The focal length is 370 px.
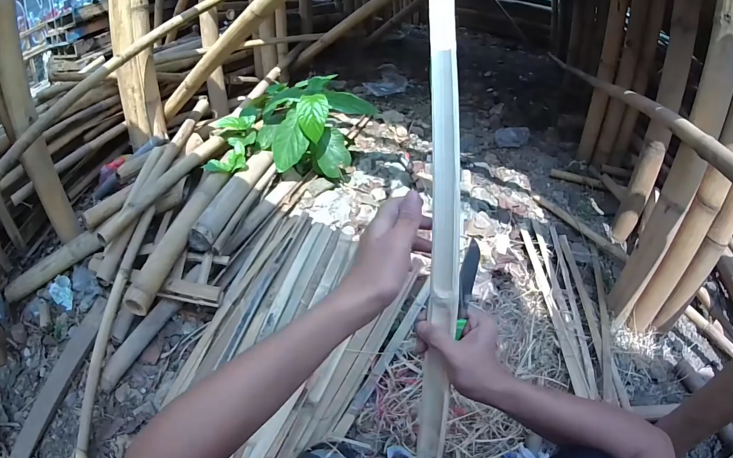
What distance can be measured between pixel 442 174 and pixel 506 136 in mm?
1353

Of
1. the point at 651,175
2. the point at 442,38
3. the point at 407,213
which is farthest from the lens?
the point at 651,175

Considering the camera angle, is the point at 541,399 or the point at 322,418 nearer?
the point at 541,399

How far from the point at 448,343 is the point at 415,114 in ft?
5.276

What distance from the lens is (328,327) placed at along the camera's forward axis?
290mm

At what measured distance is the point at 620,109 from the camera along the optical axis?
126.3cm

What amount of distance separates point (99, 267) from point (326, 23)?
2087 mm

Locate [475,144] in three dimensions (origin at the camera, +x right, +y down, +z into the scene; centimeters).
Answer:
(49.6, -38.4, 158.0)

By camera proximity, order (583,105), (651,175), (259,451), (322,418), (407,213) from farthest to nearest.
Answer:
(583,105), (651,175), (322,418), (259,451), (407,213)

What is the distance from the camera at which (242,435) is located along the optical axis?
0.256 meters

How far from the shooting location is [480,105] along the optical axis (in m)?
1.968

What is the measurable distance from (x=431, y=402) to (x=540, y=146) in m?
1.565

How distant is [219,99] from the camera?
1601 mm

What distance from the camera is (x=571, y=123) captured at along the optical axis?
5.367 feet

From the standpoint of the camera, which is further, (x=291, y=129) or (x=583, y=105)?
(x=583, y=105)

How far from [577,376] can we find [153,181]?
4.205 feet

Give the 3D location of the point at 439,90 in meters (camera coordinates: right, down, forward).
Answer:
(0.079, -0.151, 0.371)

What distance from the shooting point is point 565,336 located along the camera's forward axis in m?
0.780

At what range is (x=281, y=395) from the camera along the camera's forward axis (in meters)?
0.281

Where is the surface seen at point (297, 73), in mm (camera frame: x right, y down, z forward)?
(-390, -864, 1884)

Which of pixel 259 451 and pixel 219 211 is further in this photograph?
pixel 219 211

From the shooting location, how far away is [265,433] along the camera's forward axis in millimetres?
615

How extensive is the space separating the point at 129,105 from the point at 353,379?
1.265m
